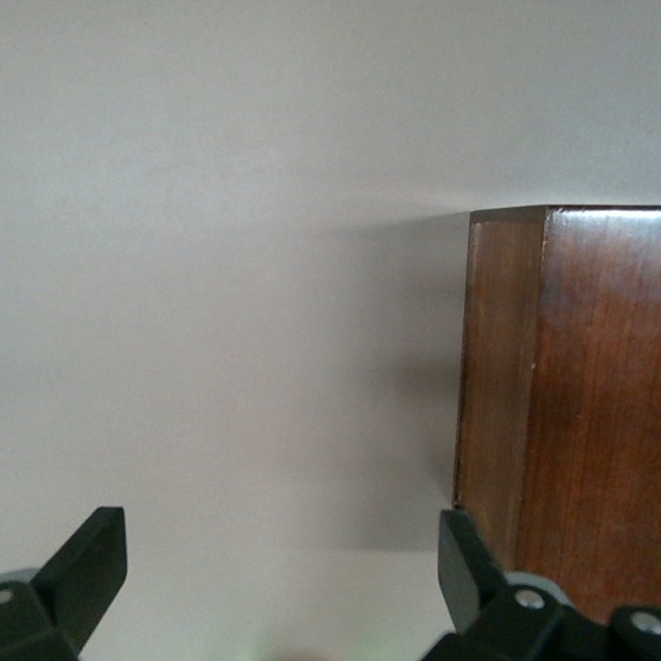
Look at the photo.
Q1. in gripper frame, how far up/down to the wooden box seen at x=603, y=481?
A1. 0.069 meters down

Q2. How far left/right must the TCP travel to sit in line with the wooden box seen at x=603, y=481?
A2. 0.229 meters to the right

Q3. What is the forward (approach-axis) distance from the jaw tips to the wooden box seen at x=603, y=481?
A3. 0.234 meters

